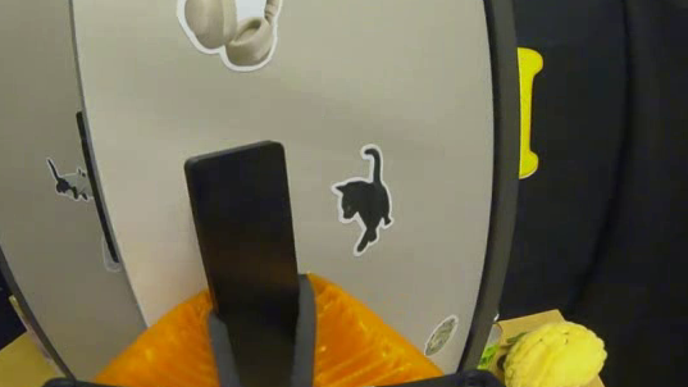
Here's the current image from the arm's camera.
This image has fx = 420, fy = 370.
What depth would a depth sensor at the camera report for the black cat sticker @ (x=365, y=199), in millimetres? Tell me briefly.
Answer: Roughly 182 mm.
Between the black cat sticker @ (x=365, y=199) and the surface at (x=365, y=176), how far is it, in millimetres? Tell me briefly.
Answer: Around 12 mm, point to point.
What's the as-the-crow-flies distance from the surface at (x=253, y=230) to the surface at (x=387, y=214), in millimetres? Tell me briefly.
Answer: About 87 mm.
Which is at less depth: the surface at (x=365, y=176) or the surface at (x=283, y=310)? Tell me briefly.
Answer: Going with the surface at (x=283, y=310).
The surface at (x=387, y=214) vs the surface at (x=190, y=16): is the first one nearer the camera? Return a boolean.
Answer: False
